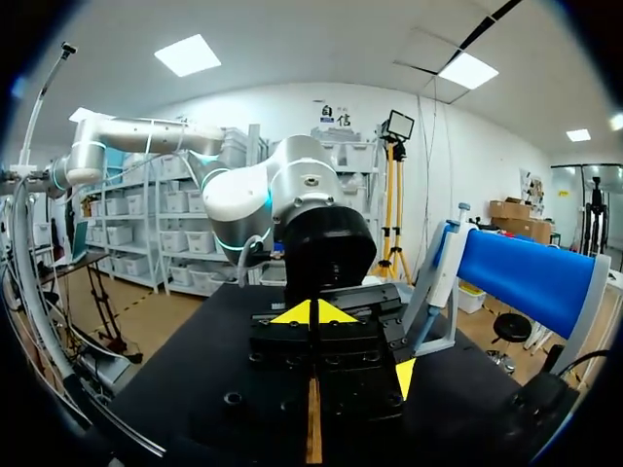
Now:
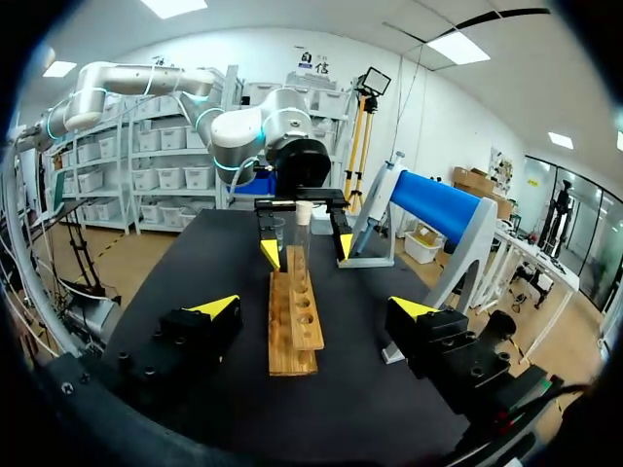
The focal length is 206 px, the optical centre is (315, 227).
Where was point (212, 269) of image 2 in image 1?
[223, 365]
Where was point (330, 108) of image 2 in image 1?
[358, 162]
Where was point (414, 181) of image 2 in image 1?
[486, 243]
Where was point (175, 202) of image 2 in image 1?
[206, 267]
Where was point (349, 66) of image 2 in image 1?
[370, 114]
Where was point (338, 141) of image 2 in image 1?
[371, 197]
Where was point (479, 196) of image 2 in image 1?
[518, 225]
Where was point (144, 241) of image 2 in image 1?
[172, 302]
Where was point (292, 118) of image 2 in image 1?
[307, 173]
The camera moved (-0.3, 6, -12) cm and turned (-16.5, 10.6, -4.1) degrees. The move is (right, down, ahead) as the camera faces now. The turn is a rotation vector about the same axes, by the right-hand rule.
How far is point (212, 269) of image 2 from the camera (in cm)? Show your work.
Match in image 1: (223, 365)
Lens distortion: too large to triangulate
Depth ≈ 43.8 cm
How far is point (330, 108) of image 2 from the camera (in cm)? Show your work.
Match in image 1: (358, 162)
Lens distortion: too large to triangulate
Depth ≈ 169.9 cm
